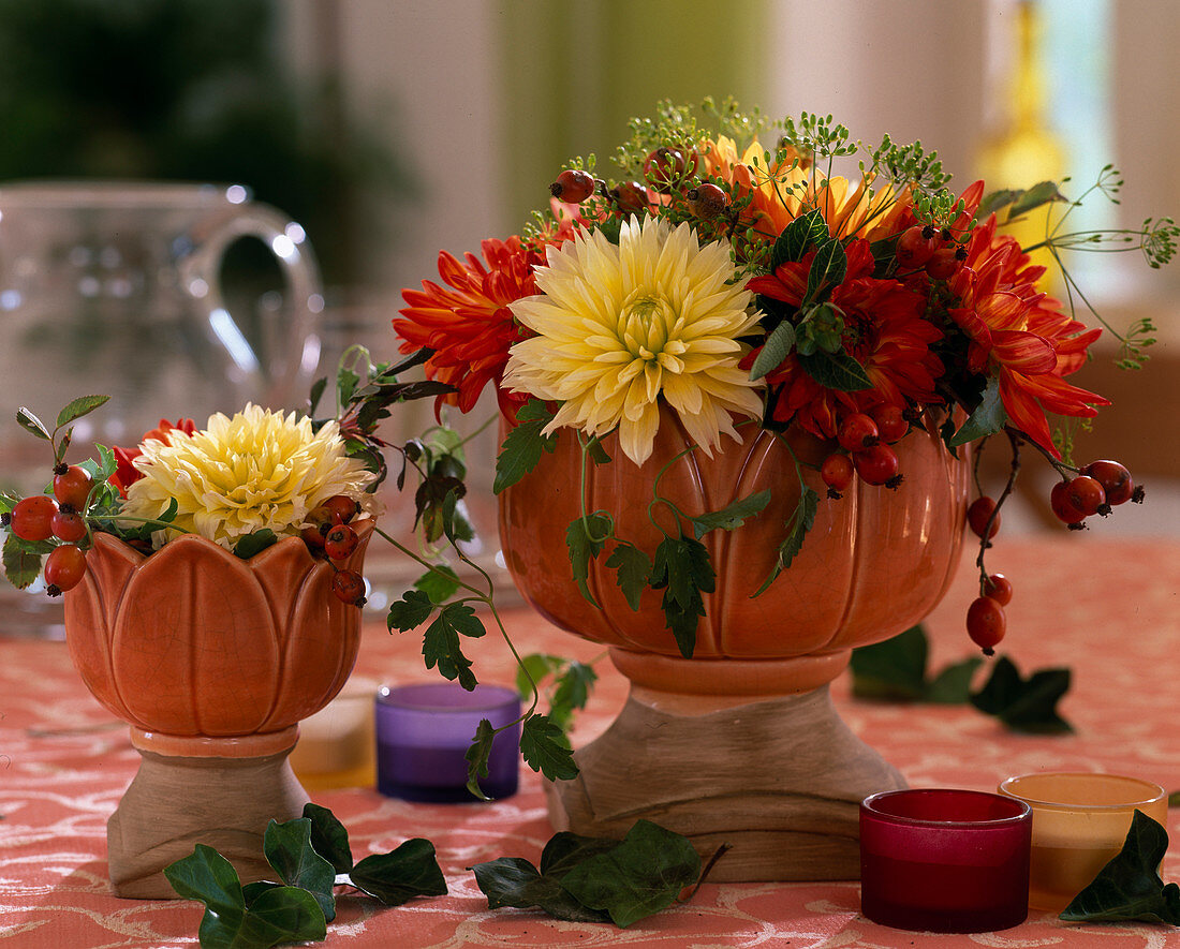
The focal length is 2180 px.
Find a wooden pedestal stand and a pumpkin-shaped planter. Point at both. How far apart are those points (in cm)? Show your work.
Wooden pedestal stand: at (731, 781), depth ≈ 81.0 cm
Pumpkin-shaped planter: at (748, 647), depth ≈ 78.8 cm
Offset across the image ≈ 5.2 cm
Depth offset = 81.0 - 78.8 = 2.2 cm
Distance = sqrt(offset across the image^2 + depth offset^2) = sqrt(5.2^2 + 2.2^2) = 5.6 cm
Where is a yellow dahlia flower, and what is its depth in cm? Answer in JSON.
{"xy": [638, 336], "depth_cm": 74.0}
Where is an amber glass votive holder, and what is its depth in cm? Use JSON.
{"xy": [1078, 827], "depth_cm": 75.6}
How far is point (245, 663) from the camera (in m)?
0.759
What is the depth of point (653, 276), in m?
0.746
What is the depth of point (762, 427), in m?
0.759
